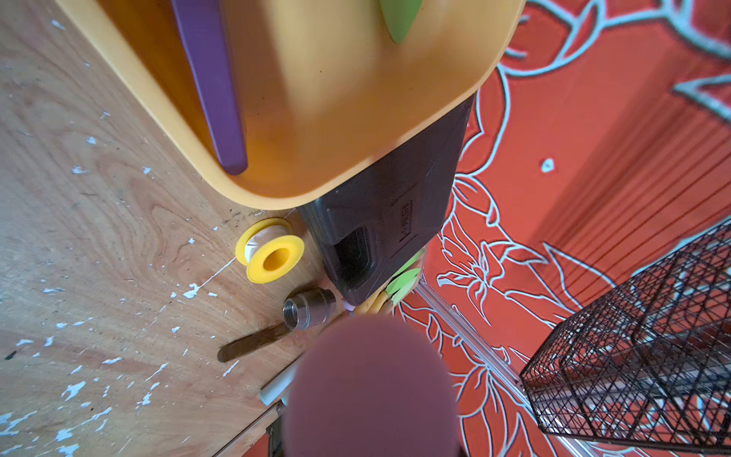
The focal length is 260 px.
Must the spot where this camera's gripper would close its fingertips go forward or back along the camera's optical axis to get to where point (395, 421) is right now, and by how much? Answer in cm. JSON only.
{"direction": "back", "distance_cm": 3.0}

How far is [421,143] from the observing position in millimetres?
224

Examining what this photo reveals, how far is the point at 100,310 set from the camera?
185 millimetres

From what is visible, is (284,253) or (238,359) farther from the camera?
(238,359)

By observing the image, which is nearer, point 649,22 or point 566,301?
point 649,22

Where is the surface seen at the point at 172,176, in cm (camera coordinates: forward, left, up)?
(16.8, 12.9, 2.8)

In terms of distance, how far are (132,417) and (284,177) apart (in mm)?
320

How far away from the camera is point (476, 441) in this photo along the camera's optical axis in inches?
25.22

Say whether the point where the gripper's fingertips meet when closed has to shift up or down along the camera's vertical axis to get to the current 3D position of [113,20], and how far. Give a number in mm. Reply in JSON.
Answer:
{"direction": "up", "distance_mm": 102}

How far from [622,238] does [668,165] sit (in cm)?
9.9

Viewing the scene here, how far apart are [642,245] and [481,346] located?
1.776 feet

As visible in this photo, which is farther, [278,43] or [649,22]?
[649,22]

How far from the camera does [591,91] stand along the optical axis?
0.258 m

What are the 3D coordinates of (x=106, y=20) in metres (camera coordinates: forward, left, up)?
(0.069, 0.071, 0.050)

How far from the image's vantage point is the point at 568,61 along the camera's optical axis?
10.20 inches

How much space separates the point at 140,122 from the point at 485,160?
1.338 feet

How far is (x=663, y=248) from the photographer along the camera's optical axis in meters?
0.283

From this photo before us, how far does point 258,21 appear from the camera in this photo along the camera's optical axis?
14.4 centimetres

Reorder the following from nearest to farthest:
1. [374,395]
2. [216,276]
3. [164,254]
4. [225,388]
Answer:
[374,395] → [164,254] → [216,276] → [225,388]

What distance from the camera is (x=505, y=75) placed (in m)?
0.313

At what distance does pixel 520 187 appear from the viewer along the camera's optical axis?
383 mm

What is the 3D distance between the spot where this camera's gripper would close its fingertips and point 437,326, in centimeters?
78.1

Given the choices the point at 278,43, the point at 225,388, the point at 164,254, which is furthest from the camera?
the point at 225,388

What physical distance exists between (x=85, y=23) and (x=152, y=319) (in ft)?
0.748

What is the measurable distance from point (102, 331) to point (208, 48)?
22.6 cm

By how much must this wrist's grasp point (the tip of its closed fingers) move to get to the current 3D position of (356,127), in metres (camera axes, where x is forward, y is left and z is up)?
(0.093, 0.010, 0.115)

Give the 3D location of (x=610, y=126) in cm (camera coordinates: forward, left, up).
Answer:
(26.2, -24.7, 9.1)
